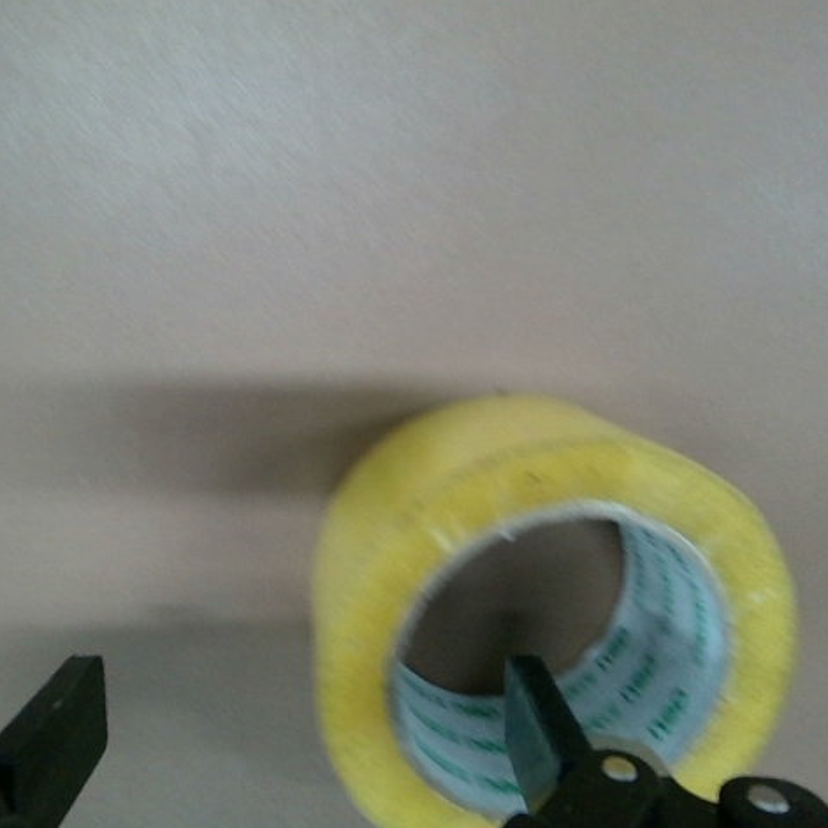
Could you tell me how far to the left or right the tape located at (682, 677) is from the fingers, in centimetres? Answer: The horizontal offset in the image from the tool tip to the tape located at (682, 677) is 9.2 cm right.
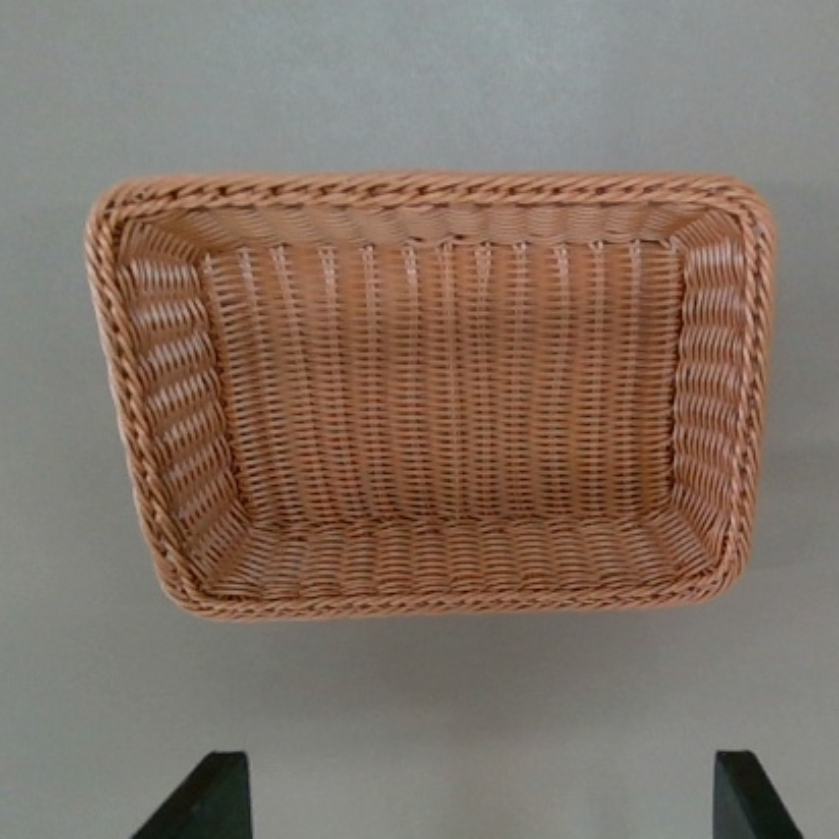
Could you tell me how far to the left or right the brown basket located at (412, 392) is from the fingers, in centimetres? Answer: The horizontal offset in the image from the tool tip to the brown basket located at (412, 392) is 6.3 cm left.
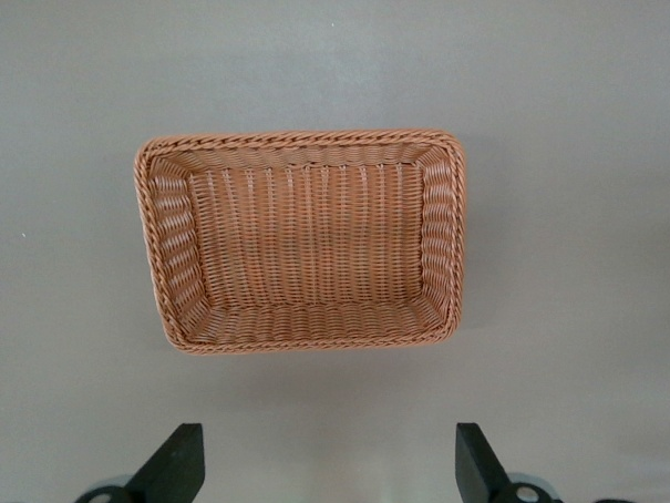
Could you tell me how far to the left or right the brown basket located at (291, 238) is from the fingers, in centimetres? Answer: The horizontal offset in the image from the tool tip to the brown basket located at (291, 238) is 7.1 cm left.
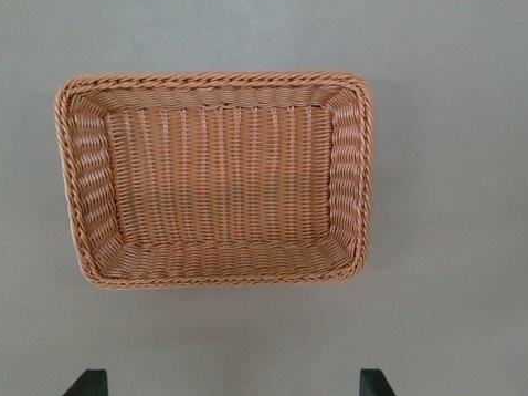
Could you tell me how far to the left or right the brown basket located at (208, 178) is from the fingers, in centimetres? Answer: The horizontal offset in the image from the tool tip to the brown basket located at (208, 178) is 5.8 cm left.
